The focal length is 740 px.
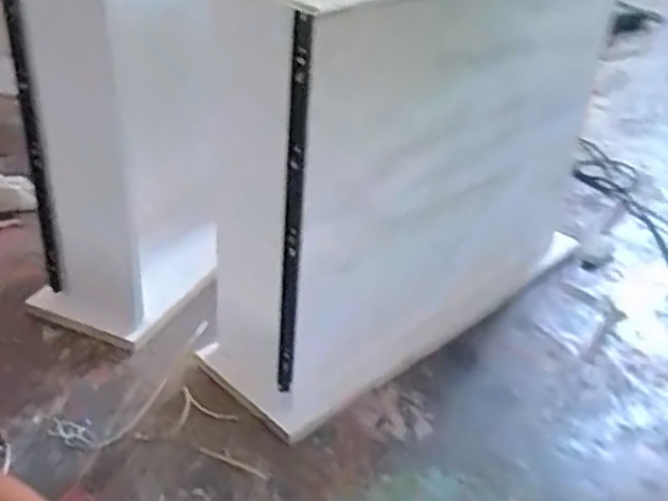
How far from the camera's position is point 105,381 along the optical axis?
3.156 feet

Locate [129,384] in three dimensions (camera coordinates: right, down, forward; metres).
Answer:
(-0.266, 0.175, 0.957)

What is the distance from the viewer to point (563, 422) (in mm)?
928

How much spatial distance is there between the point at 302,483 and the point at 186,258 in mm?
302

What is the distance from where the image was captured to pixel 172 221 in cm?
89.4

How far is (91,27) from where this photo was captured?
0.82 metres

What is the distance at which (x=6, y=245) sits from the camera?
4.017ft

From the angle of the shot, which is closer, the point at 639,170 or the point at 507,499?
the point at 507,499

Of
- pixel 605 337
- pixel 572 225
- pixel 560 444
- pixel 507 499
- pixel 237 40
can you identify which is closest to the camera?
pixel 237 40

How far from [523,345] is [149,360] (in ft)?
1.78

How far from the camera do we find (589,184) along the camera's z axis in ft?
5.14

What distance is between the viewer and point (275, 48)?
701mm

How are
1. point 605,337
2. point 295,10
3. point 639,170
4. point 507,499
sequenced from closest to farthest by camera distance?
1. point 295,10
2. point 507,499
3. point 605,337
4. point 639,170

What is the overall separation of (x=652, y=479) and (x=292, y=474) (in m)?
0.41

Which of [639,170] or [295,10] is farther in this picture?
[639,170]

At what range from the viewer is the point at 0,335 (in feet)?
3.37

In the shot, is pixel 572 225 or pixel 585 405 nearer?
pixel 585 405

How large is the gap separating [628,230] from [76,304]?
99.8 cm

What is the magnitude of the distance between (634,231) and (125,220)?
95.1 centimetres

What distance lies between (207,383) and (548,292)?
56.8 cm

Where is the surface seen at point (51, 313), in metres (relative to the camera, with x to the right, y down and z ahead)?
(-0.396, 0.088, 1.027)

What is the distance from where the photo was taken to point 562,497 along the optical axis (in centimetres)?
83.3

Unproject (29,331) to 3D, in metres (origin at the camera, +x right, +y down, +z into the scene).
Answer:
(-0.432, 0.115, 1.040)
